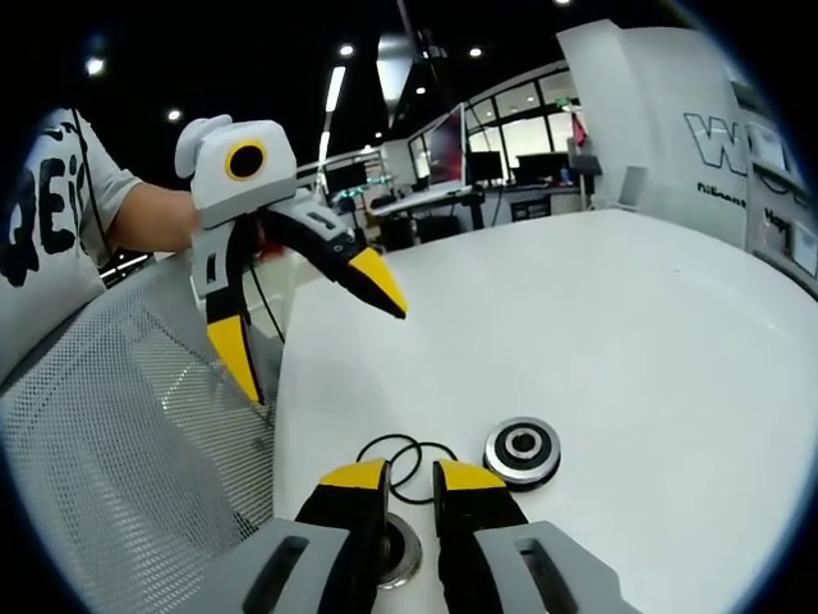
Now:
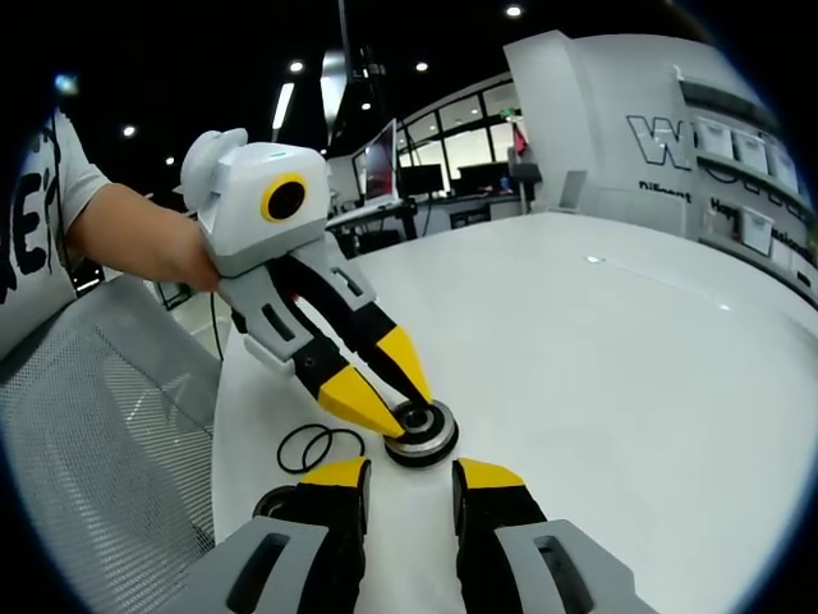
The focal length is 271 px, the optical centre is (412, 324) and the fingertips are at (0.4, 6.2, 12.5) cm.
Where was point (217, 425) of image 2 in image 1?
[280, 417]
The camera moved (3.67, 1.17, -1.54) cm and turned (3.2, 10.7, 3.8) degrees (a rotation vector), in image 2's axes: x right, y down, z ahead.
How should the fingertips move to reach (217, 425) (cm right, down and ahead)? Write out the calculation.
Match in image 1: (280, 417)
Lens distortion: too large to triangulate
Estimated depth ≈ 18.5 cm
Right of the camera ≈ -17.5 cm
Down from the camera ≈ 9.1 cm
Offset = (right, down, depth) − fingertips = (-17.5, 9.1, 18.5) − (0.4, 6.2, 12.5) = (-17.9, 2.9, 6.0) cm
Between the fingers? no
